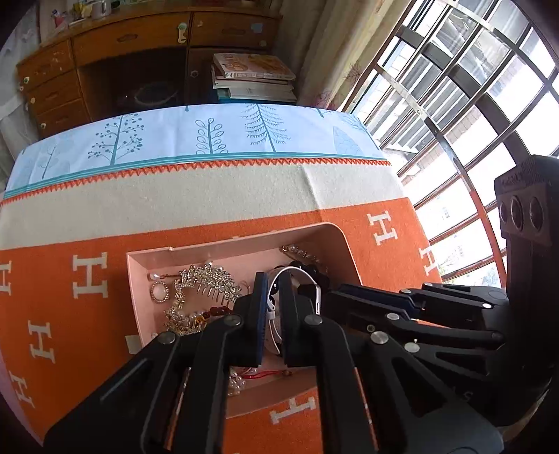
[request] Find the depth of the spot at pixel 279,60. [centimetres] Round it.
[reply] 68
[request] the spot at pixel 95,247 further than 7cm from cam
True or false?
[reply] True
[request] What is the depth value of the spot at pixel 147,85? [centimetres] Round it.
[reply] 84
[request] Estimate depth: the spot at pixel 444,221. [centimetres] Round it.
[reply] 49
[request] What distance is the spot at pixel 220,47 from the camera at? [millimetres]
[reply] 677
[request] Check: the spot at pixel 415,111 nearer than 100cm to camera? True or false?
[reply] True
